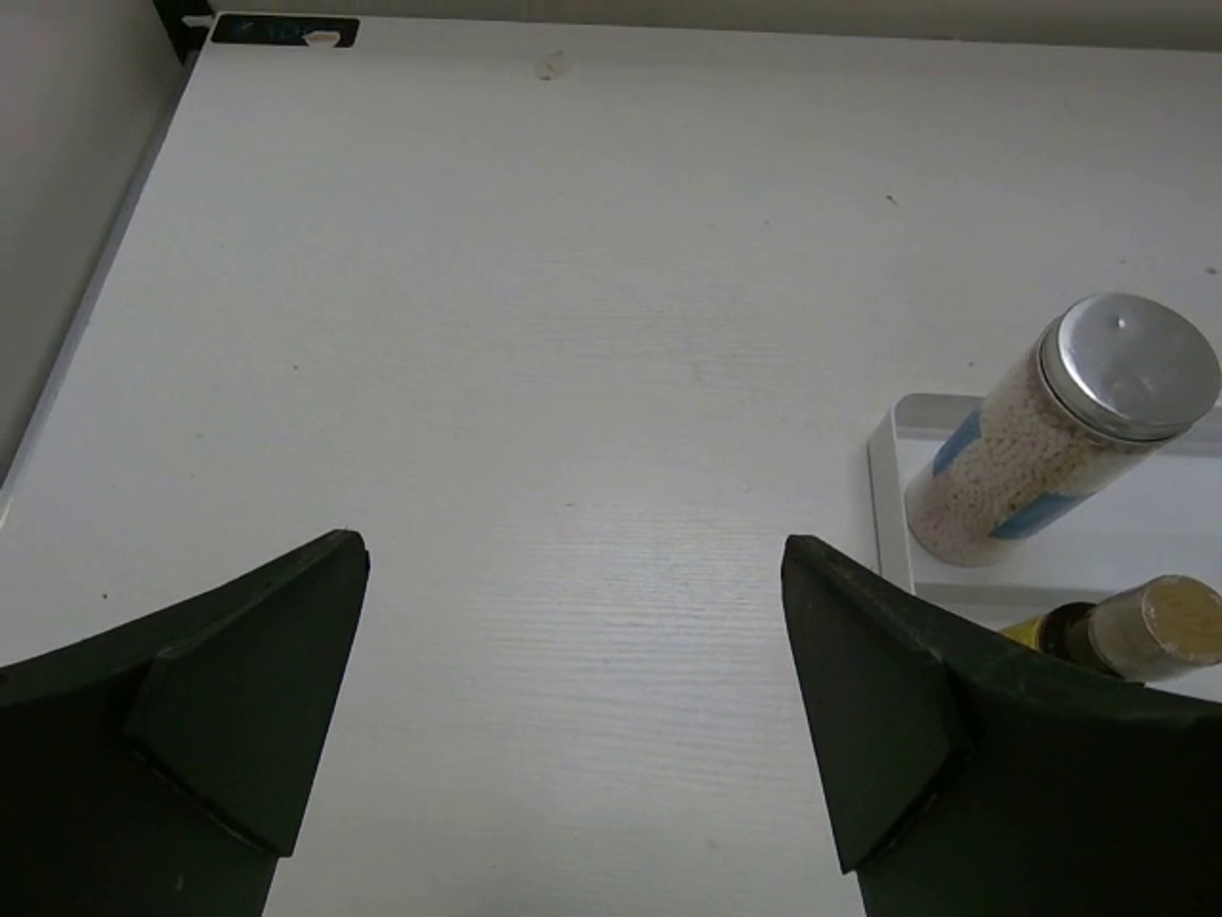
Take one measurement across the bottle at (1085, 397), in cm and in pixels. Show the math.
Actual span ≈ 15.4 cm
Endpoints: (908, 521), (1191, 325)
Span in the image = √((1191 − 908)² + (521 − 325)²) = 344 px
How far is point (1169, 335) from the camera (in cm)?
26.9
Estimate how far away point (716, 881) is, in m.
0.329
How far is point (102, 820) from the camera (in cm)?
7.2
